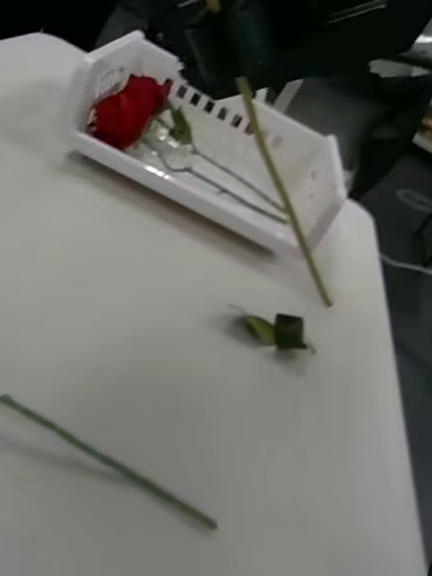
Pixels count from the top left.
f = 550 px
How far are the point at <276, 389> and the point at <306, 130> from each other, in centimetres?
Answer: around 49.3 centimetres
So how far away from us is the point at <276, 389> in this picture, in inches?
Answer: around 20.8 inches
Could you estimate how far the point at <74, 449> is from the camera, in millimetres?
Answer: around 377 millimetres
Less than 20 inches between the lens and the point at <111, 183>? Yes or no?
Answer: no
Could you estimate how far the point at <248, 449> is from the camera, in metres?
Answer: around 0.454 metres
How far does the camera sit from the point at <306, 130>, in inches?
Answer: around 34.0 inches
